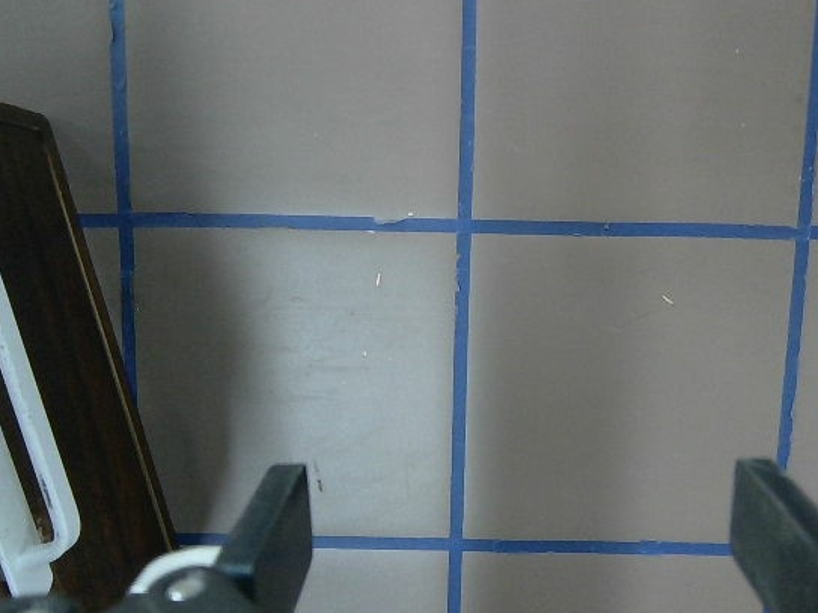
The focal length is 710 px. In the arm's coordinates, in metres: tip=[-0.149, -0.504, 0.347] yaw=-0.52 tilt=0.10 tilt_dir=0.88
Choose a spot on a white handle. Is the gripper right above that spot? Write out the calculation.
White handle: at (23, 553)
Going straight down, the gripper lands at: (488, 314)
Offset right in the picture ≈ -0.236 m
Offset up in the picture ≈ -0.097 m
Picture right, in the arm's axes = (cos(yaw), sin(yaw)) = (cos(-0.52), sin(-0.52)) = (0.868, -0.497)
Picture up, in the arm's axes = (-sin(yaw), cos(yaw)) = (0.497, 0.868)
Move = offset right · picture right + offset up · picture up = -0.236 · (0.868, -0.497) + (-0.097) · (0.497, 0.868) = (-0.253, 0.033) m
New position = tip + move = (-0.149, -0.504) + (-0.253, 0.033) = (-0.402, -0.471) m
Length of the move = √((-0.253)² + 0.033²) = 0.255 m
Lined up (within 0.02 m)? 0.255 ≥ 0.02, so no
